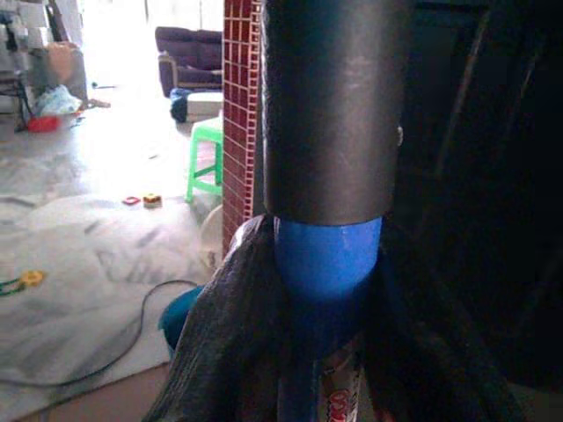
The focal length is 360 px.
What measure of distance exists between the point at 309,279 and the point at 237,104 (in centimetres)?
86.2

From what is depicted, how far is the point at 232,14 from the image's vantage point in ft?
2.697

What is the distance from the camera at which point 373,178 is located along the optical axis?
63 mm

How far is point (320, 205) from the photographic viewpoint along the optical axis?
6.1 cm

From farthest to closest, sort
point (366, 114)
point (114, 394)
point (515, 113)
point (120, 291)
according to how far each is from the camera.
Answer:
point (120, 291) > point (114, 394) > point (515, 113) > point (366, 114)

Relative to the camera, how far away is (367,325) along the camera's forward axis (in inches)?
2.96

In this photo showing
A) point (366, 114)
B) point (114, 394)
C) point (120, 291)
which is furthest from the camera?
point (120, 291)

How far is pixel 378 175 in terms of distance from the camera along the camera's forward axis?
0.063 m

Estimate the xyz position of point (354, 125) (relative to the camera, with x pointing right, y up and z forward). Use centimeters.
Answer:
(1.2, 1.3, 5.8)

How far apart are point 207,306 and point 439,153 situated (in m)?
0.824

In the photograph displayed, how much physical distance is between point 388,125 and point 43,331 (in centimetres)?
127.0

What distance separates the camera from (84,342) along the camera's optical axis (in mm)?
1021

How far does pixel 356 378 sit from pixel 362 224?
0.041 meters

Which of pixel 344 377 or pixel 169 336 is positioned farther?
pixel 169 336

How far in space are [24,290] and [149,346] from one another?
0.512 m

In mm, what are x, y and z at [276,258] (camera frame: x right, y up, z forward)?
(-1, -10, 69)

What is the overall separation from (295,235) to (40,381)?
1.140 meters

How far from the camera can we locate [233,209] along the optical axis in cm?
101.5

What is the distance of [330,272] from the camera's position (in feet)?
0.215

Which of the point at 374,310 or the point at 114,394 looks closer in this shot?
the point at 374,310

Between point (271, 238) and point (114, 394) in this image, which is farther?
point (114, 394)

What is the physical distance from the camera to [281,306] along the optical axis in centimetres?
6.6

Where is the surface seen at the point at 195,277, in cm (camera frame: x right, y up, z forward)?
(-31.3, -26.6, 130.8)
